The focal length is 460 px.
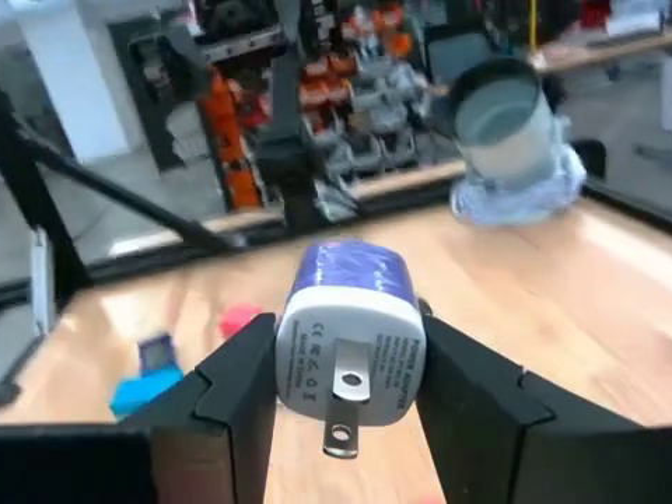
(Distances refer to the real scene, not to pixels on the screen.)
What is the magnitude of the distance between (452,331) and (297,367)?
0.03 meters

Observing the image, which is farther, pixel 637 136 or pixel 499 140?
pixel 637 136

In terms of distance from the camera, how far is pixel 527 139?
0.51m

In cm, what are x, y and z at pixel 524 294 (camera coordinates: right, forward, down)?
(17.9, 44.8, 4.1)

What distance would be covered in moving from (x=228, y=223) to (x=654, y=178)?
2.66 metres

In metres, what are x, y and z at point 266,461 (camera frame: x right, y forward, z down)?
(-0.013, 0.085, 0.040)

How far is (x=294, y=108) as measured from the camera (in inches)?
24.57

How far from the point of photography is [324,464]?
0.31 meters

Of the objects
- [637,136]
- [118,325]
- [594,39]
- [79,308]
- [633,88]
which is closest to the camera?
[118,325]

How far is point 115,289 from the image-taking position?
63.1 cm

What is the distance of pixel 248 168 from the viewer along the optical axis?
2.57 metres

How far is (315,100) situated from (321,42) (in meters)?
1.80

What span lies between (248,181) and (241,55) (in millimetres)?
2268

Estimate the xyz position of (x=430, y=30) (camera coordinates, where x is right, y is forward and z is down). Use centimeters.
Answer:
(41.3, 203.7, -98.3)

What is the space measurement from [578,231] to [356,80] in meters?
1.72

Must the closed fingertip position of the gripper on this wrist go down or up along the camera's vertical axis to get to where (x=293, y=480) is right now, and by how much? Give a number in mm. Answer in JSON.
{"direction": "down", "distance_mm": 136}

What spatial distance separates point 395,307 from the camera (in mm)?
89

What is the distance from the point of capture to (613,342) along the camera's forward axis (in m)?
0.37

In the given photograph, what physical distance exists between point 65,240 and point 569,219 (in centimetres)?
67.0

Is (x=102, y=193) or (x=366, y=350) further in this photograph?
(x=102, y=193)

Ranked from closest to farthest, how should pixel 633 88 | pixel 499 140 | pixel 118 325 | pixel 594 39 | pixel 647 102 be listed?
pixel 499 140
pixel 118 325
pixel 594 39
pixel 647 102
pixel 633 88

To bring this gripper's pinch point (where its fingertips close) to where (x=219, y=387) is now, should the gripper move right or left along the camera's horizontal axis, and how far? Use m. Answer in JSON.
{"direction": "left", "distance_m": 0.018}

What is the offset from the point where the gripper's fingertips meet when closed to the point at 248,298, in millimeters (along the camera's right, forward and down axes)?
(-107, 427, 38)

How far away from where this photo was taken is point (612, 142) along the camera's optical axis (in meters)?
3.19

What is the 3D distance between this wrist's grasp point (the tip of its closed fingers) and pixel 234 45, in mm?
349

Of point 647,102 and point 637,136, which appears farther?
point 647,102

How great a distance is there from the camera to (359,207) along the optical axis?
67.4 centimetres
